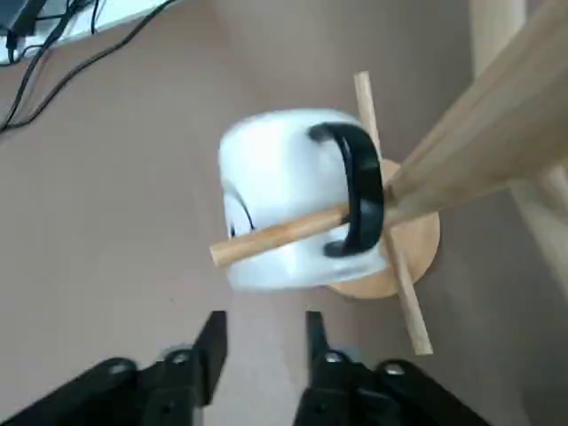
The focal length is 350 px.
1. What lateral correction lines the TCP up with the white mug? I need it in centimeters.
The off-center distance of the white mug from the gripper centerline is 0.6 cm right.
